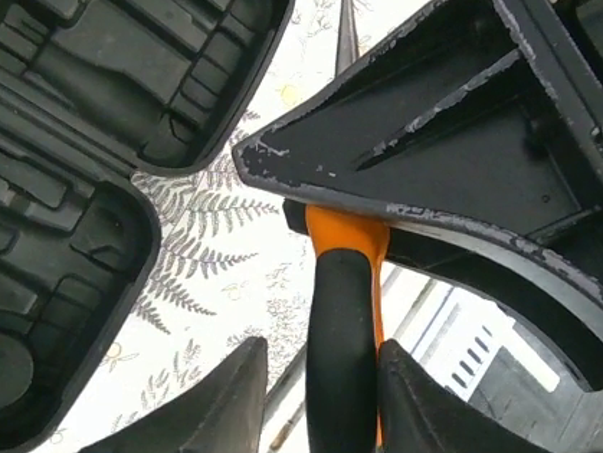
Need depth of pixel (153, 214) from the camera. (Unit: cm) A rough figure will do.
28
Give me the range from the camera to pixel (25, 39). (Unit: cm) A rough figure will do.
28
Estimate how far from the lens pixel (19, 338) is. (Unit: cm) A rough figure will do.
26
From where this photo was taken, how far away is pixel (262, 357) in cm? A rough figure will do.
12
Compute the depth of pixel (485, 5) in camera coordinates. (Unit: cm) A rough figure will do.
13
